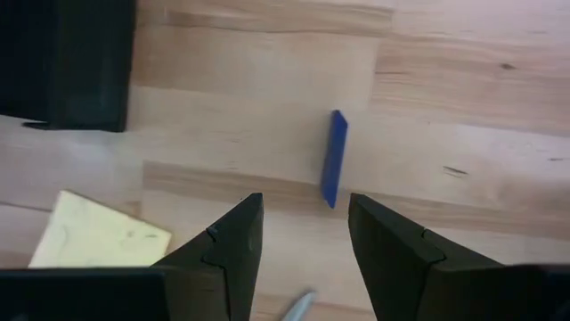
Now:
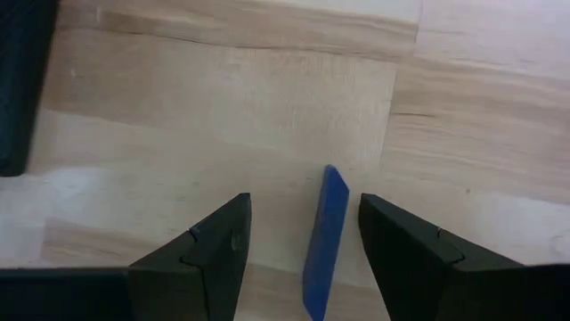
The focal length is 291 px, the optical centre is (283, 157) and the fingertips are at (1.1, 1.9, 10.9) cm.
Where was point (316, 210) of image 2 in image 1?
[326, 140]
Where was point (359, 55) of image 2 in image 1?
[352, 33]
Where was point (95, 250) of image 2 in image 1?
[181, 179]
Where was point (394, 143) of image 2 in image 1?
[377, 92]
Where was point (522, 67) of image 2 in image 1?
[464, 35]
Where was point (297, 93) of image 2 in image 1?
[311, 62]
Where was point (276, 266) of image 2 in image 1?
[301, 180]
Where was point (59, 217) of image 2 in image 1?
[151, 159]
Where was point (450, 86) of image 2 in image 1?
[415, 51]
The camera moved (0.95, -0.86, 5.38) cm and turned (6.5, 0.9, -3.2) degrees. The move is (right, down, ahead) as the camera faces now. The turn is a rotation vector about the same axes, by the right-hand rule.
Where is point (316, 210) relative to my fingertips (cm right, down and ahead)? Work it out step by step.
Same point in image 1: (326, 140)
Lens distortion: small
Without the rotation = (326, 140) rotated by (-6.5, -0.9, 3.2) degrees = (321, 175)
Disparity in y = 175 - 210 = -35 px
Pixels from centre = 175 - 157 = 18 px
Depth = (focal length × move down - pixels from centre × move ahead) / disparity = (291 × (-0.86) - 18 × 5.38) / (-35) = (-250.26 - 96.84) / (-35) = -347.1 / (-35) = 9.9 cm
Right of the camera = (x - centre x) × depth / focal length = (316 - 283) × 9.9 / 291 = 1.1 cm
Down from the camera = (y - centre y) × depth / focal length = (210 - 157) × 9.9 / 291 = 1.8 cm
From the fingertips = (right, down, depth) - fingertips = (1.1, 1.8, 9.9) - (1.1, 1.9, 10.9) = (0.0, -0.1, -1.0) cm
Between the fingers? yes
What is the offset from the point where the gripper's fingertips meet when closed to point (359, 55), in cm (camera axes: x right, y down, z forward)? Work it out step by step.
Same point in image 1: (352, 33)
Lens distortion: small
Without the rotation = (352, 33) rotated by (-6.5, -0.9, 3.2) degrees = (350, 74)
Disparity in y = 74 - 55 = 19 px
Pixels from centre = 74 - 157 = -83 px
Depth = (focal length × move down - pixels from centre × move ahead) / disparity = (291 × (-0.86) - (-83) × 5.38) / 19 = (-250.26 - (-446.54)) / 19 = 196.28 / 19 = 10.3 cm
Right of the camera = (x - centre x) × depth / focal length = (359 - 283) × 10.3 / 291 = 2.7 cm
Down from the camera = (y - centre y) × depth / focal length = (55 - 157) × 10.3 / 291 = -3.6 cm
From the fingertips = (right, down, depth) - fingertips = (2.7, -3.6, 10.3) - (1.1, 1.9, 10.9) = (1.6, -5.5, -0.6) cm
Between the fingers? no
